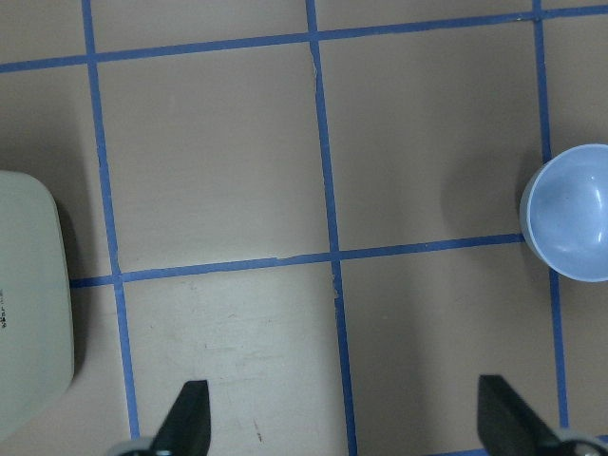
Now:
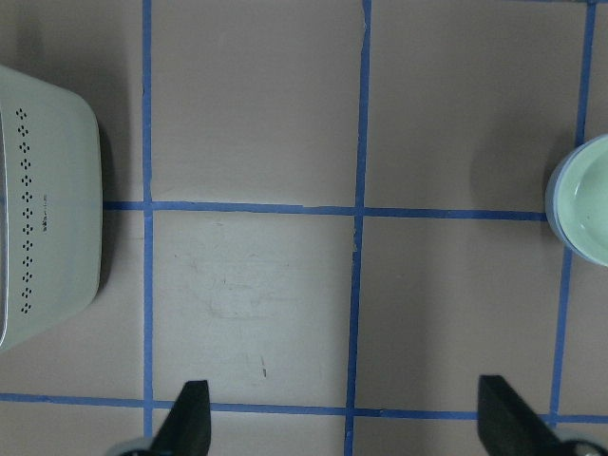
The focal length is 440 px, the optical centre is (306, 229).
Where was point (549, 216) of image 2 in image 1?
[526, 236]
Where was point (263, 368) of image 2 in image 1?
[257, 432]
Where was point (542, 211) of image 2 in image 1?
[519, 232]
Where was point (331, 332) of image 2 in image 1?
[323, 384]
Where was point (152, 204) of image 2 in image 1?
[121, 276]
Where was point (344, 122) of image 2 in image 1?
[307, 168]
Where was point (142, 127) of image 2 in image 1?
[102, 199]
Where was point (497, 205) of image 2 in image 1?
[474, 232]
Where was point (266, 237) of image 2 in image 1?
[243, 295]
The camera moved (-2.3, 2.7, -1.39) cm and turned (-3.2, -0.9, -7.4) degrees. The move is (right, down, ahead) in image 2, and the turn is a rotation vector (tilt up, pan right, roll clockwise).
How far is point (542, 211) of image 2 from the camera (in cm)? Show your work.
Same point in image 1: (519, 232)
Lens distortion: small
Corrected for the turn = (519, 232) rotated by (3.2, 0.9, 7.4) degrees = (527, 235)
Parallax in y = 235 - 211 = 24 px
Pixels from centre = 235 - 229 = 6 px
Depth = (focal length · move down - pixels from centre · move ahead) / parallax = (440 · 2.7 - 6 · (-1.39)) / 24 = (1188 - (-8.34)) / 24 = 1196.34 / 24 = 49.8 cm
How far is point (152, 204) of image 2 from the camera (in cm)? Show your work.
Same point in image 1: (121, 276)
Lens distortion: small
Corrected for the turn = (121, 276) rotated by (3.2, 0.9, 7.4) degrees = (127, 228)
Parallax in x = 127 - 152 = -25 px
Pixels from centre = 127 - 306 = -179 px
Depth = (focal length · move right - pixels from centre · move ahead) / parallax = (440 · (-2.3) - (-179) · (-1.39)) / (-25) = (-1012 - 248.81) / (-25) = -1260.81 / (-25) = 50.4 cm
